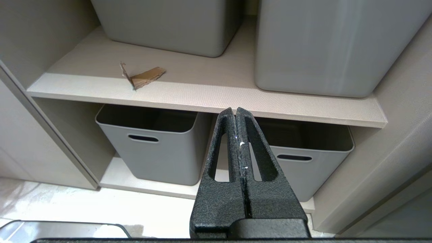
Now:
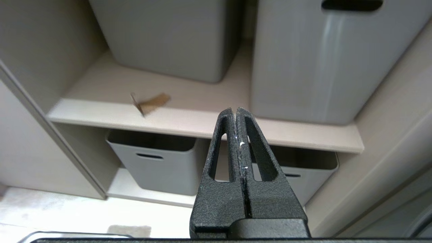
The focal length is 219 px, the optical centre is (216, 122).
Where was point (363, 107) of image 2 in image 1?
[385, 76]
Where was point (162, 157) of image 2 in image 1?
[157, 139]
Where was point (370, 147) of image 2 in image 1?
[393, 123]
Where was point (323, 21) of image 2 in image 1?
out of view
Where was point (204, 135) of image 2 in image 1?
[204, 109]
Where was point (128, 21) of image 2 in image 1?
out of view
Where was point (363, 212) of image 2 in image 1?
[381, 198]
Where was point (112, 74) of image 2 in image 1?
[102, 49]
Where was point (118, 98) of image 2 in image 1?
[108, 72]
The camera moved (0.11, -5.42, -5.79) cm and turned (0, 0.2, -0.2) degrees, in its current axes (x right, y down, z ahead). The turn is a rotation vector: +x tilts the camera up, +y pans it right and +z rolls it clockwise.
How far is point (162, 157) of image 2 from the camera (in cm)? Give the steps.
In image 1: (157, 139)
Lens distortion: small
Corrected for the turn = (157, 139) rotated by (0, -0.2, 0.2) degrees = (156, 139)
Shift in y = 139 − 157 = -18 px
Pixels from centre = 139 − 122 = 17 px
Depth = (focal length × move down − pixels from centre × move ahead) ÷ shift = (219 × (-5.42) − 17 × (-5.79)) ÷ (-18) = (-1186.98 − (-98.43)) ÷ (-18) = -1088.55 ÷ (-18) = 60.5 cm
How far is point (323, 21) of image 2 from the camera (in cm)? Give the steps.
In image 1: out of view, so can't triangulate
Depth by eye ≈ 31.6 cm
